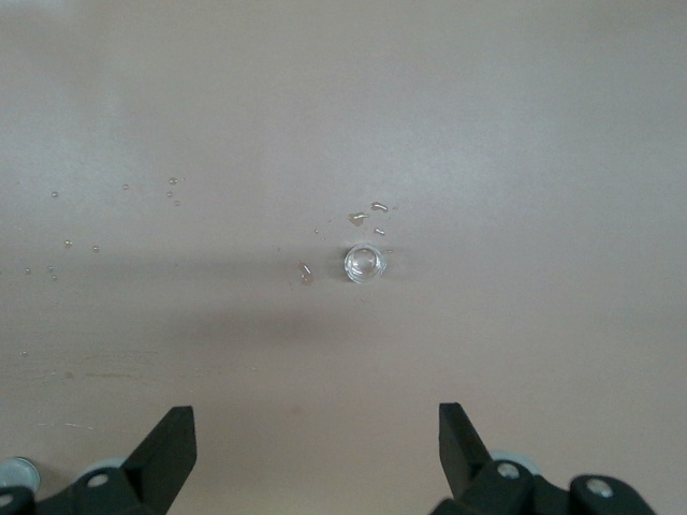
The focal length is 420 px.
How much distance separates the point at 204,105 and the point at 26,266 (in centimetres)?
35.2

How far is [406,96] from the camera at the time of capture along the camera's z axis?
559 mm

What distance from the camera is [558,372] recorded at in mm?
605

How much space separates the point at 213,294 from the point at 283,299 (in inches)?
4.05

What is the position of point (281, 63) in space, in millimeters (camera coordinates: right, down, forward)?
(-87, -264, 558)

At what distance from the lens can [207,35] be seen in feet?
1.821

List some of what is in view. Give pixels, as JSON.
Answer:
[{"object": "small clear glass cup", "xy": [363, 262]}]

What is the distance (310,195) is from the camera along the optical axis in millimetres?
579

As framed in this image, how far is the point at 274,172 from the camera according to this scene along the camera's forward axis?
57.6cm

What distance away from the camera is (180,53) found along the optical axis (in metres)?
0.559

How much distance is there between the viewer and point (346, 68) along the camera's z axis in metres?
0.556

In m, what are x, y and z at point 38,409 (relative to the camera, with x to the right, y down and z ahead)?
(-0.468, 0.228, 0.626)

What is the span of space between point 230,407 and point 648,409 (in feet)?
2.041

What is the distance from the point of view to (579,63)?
549 millimetres

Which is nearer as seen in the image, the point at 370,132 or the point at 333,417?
the point at 370,132

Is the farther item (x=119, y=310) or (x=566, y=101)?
(x=119, y=310)

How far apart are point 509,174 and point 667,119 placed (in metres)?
0.221
